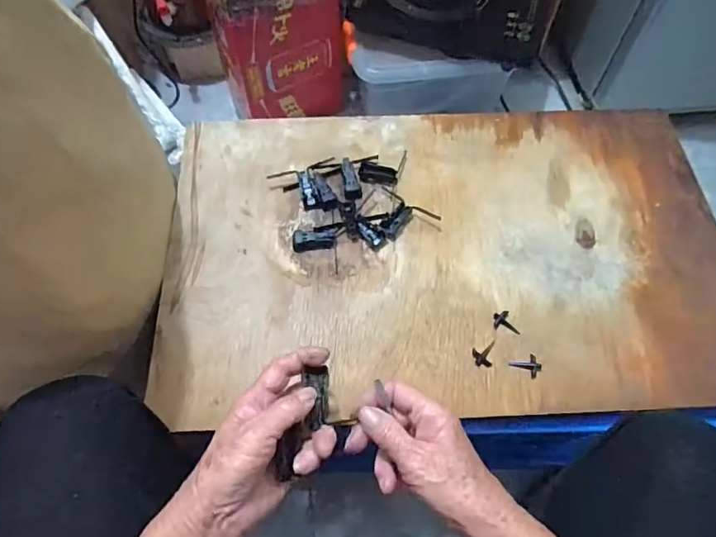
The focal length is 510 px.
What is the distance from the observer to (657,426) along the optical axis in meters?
0.40

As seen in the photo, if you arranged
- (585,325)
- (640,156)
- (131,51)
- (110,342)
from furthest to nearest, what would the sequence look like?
1. (131,51)
2. (640,156)
3. (585,325)
4. (110,342)

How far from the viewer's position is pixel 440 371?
1.677 ft

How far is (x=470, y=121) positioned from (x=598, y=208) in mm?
197

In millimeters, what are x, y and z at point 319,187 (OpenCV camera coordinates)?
(-47, -97, 602)

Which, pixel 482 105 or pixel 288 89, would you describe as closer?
pixel 288 89

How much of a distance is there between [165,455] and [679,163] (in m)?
0.68

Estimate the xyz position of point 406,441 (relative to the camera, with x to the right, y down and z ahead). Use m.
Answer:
(0.035, 0.126, 0.366)

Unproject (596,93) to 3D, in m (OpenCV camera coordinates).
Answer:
(0.489, -0.358, 1.035)

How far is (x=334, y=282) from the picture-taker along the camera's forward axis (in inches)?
21.94

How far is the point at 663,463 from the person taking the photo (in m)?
0.39

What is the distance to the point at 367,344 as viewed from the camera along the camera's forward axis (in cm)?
52.4

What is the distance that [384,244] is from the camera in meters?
0.58

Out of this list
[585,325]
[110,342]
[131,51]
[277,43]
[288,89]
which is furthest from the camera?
[131,51]

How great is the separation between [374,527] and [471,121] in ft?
1.92

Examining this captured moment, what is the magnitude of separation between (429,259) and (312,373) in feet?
0.74

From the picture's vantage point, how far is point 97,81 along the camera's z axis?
43.3 centimetres

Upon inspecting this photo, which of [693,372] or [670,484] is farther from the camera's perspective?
[693,372]

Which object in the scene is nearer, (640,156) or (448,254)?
(448,254)

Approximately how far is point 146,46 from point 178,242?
0.70 meters

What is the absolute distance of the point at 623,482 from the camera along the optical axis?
406 millimetres

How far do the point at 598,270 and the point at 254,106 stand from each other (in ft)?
2.16

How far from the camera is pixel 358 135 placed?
0.65 metres
